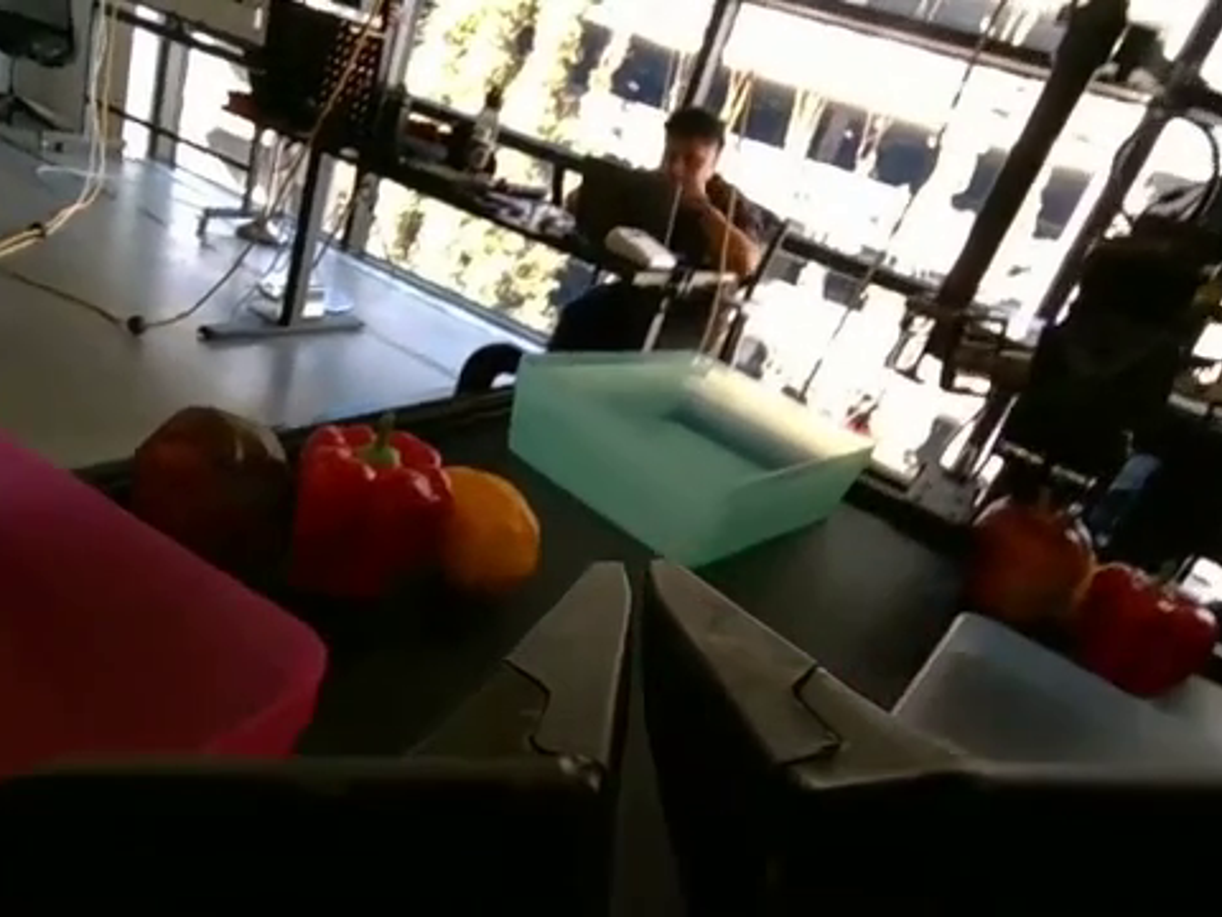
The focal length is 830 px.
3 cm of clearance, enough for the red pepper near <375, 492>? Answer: No
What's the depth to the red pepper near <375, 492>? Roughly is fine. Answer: 34 cm
